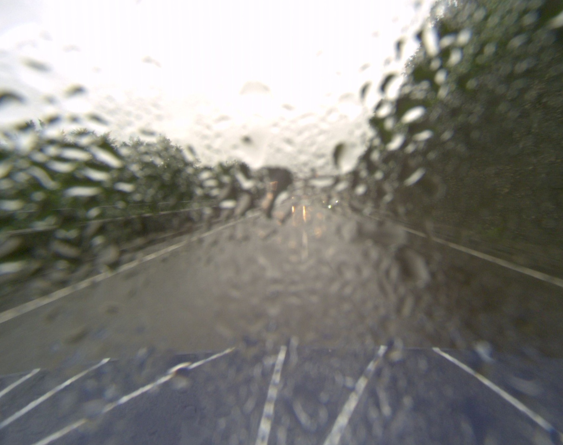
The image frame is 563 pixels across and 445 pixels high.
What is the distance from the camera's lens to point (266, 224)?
94.0 inches

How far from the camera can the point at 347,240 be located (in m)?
10.1

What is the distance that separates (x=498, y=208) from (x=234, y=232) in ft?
32.1

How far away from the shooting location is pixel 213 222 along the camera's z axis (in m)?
16.6

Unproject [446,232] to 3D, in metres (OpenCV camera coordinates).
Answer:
(6.02, 0.33, 10.81)

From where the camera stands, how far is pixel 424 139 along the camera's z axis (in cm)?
1613

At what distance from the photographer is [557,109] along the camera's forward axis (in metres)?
7.28

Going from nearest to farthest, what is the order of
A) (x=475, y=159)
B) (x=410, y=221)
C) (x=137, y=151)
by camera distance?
1. (x=475, y=159)
2. (x=410, y=221)
3. (x=137, y=151)

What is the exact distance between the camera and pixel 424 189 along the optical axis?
14392 millimetres

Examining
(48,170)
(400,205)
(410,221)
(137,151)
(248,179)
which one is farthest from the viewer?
(248,179)

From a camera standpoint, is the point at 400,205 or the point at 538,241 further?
the point at 400,205

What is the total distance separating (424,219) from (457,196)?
7.76 ft

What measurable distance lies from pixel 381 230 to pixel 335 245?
4.00m

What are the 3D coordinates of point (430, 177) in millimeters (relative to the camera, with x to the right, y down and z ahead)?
(7190, -2198, 14103)

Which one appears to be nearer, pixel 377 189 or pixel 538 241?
pixel 538 241

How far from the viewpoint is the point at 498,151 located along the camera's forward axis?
9170 millimetres

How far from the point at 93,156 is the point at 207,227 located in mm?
29471

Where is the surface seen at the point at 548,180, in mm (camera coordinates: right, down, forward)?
(6497, -1040, 7094)

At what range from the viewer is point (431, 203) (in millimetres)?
13439

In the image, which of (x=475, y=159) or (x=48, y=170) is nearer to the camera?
(x=475, y=159)

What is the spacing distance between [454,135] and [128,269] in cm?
1323

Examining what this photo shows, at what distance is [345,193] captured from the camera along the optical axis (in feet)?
160

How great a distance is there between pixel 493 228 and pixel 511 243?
1.05 metres
